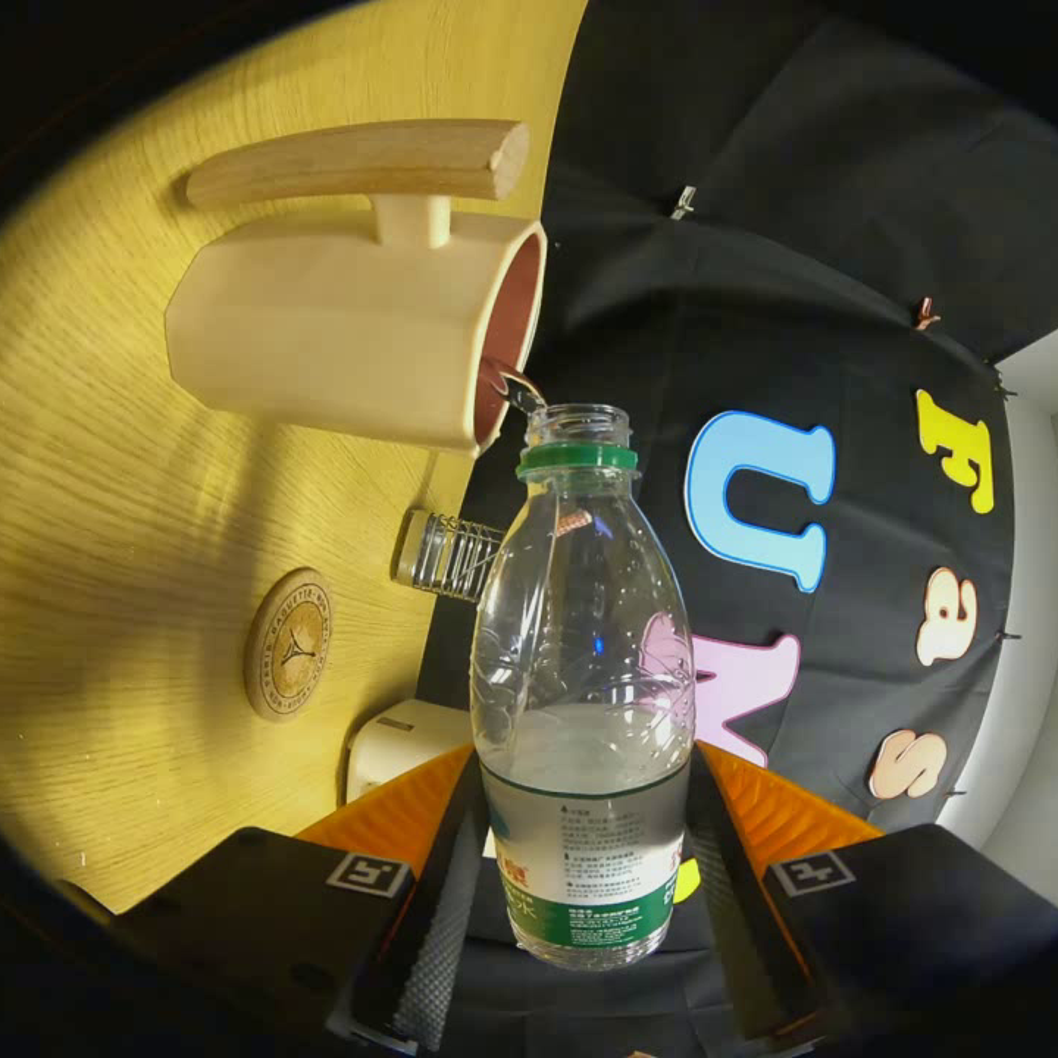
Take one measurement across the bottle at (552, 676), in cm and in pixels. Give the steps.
Real size ≈ 5.5 cm
Opposite edges: (470, 676), (695, 676)
Size in pixels = 695 - 470 = 225 px
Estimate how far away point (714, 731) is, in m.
0.729
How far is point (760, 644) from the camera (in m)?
0.765
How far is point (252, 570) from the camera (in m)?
0.185
